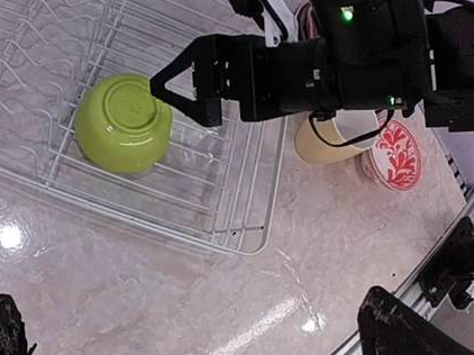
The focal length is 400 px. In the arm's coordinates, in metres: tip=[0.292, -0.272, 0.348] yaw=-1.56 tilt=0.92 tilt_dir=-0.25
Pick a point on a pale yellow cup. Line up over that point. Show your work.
Pale yellow cup: pixel (348, 125)
Spot straight below the gripper: (86, 294)
Gap right in the picture ≈ 0.305 m
Gap up in the picture ≈ 0.197 m
Picture right, in the arm's axes = (cos(yaw), sin(yaw)) = (cos(-1.56), sin(-1.56)) = (0.011, -1.000)
Picture up, in the arm's axes = (-sin(yaw), cos(yaw)) = (1.000, 0.011)
Move = gap right × picture right + gap up × picture up = 0.305 × (0.011, -1.000) + 0.197 × (1.000, 0.011) = (0.200, -0.303) m
New position = tip + move = (0.292, -0.272) + (0.200, -0.303) = (0.492, -0.575) m
Distance to move = √(0.200² + (-0.303)²) = 0.363 m
Already lined up (within 0.02 m)? 0.363 ≥ 0.02, so no
